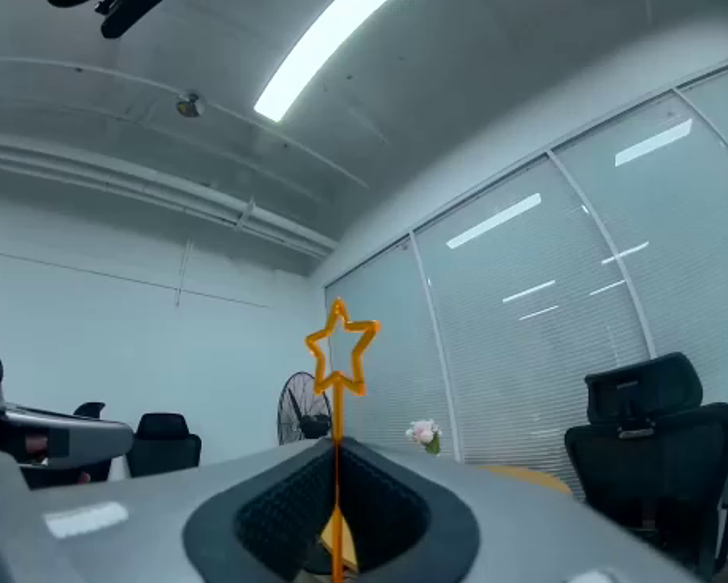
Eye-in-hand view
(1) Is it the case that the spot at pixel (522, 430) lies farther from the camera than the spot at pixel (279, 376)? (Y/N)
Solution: N
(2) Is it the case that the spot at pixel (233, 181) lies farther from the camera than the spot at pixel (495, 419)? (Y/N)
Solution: Y
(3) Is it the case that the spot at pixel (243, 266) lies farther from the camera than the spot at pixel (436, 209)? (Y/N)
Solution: Y
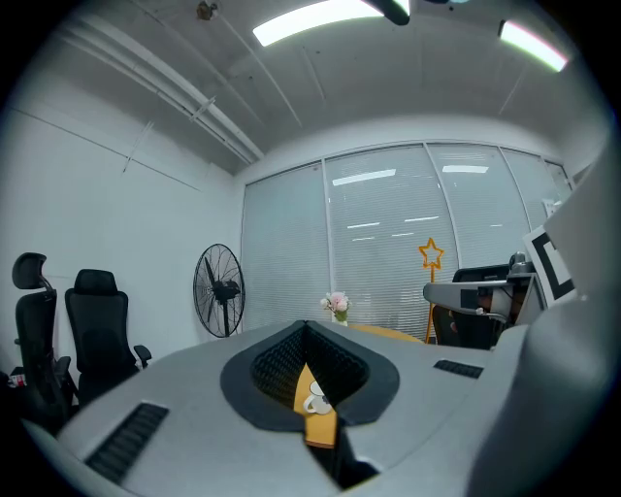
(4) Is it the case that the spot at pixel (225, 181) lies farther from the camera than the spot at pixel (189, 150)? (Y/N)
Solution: Y
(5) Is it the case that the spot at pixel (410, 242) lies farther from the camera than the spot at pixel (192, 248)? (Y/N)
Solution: N
